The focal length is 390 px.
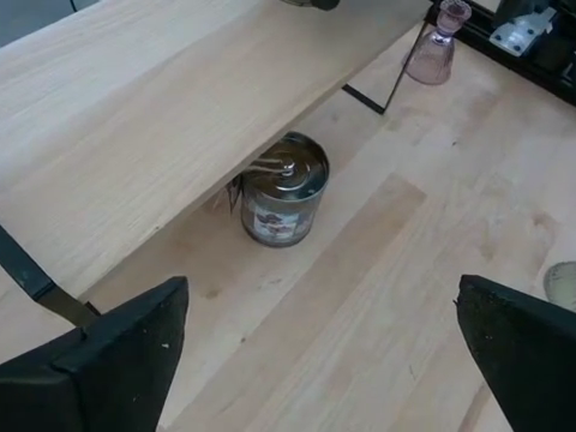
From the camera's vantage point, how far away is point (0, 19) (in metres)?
1.679

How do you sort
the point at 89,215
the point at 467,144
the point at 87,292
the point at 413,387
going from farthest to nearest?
the point at 467,144
the point at 413,387
the point at 89,215
the point at 87,292

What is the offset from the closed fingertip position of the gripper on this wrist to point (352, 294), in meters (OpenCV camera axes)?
(0.054, 0.056, 0.269)

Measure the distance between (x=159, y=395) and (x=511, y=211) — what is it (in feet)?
1.527

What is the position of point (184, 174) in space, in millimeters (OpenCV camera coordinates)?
(-67, -27, 250)

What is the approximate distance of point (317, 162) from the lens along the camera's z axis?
13.41 inches

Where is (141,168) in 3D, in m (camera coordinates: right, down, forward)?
(-0.095, -0.030, 0.249)

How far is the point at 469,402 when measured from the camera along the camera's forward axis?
1.127 feet

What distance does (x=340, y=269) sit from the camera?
0.390 meters

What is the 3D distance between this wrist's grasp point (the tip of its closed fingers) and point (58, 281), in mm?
166

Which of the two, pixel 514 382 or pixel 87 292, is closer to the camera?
pixel 514 382

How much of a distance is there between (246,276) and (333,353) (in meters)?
0.107

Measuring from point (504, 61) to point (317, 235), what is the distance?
0.417m

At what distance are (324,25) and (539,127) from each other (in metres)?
0.360

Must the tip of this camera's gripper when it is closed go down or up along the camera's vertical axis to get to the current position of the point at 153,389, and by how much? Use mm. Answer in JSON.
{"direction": "down", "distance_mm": 18}

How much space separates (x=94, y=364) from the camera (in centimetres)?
6.3

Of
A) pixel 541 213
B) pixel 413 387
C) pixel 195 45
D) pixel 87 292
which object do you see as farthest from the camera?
pixel 541 213

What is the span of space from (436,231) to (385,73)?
24.2 cm

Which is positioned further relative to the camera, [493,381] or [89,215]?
[89,215]

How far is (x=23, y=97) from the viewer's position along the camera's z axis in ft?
0.867

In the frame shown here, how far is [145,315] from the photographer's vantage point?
8.1cm

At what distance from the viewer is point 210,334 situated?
346 mm

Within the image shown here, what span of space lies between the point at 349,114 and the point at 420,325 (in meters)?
0.267

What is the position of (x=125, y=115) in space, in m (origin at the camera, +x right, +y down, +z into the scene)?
(-0.113, -0.069, 0.267)

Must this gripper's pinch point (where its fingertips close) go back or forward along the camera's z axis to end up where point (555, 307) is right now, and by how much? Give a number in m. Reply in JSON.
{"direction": "back", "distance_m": 0.027}

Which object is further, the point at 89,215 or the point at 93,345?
the point at 89,215

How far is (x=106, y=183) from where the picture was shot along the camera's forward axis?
0.240 m
